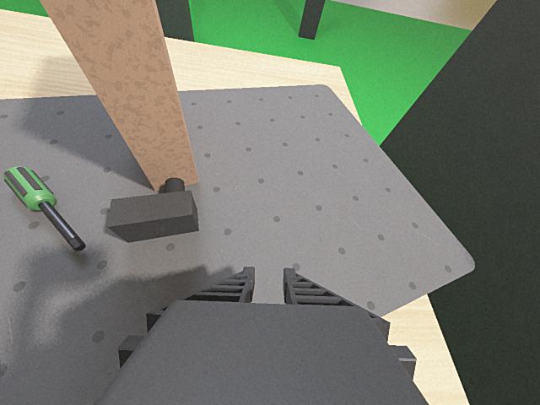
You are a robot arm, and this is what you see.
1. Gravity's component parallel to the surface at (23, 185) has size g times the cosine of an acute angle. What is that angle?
83°
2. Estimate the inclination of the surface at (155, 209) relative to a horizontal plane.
0°
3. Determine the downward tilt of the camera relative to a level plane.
57°
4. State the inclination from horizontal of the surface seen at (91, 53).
90°
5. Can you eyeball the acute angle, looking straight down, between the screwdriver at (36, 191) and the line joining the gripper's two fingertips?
37°
